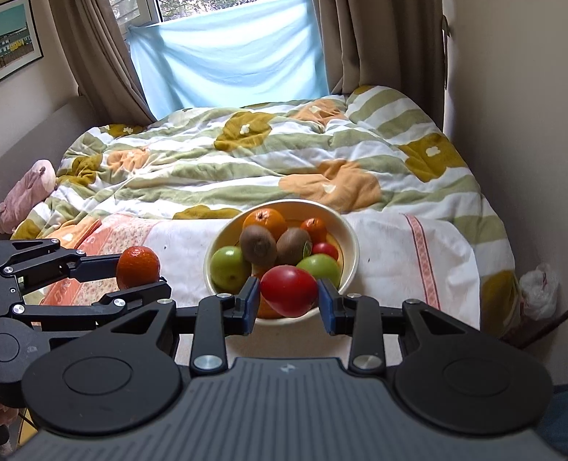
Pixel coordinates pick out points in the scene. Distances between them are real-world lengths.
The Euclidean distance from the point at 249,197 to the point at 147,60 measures 131.8 centimetres.
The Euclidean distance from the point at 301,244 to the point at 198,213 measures 51.9 centimetres.
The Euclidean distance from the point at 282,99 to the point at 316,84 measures 21.3 centimetres.
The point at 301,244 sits 31.8 centimetres from the camera.
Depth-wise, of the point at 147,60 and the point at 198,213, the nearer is the point at 198,213.
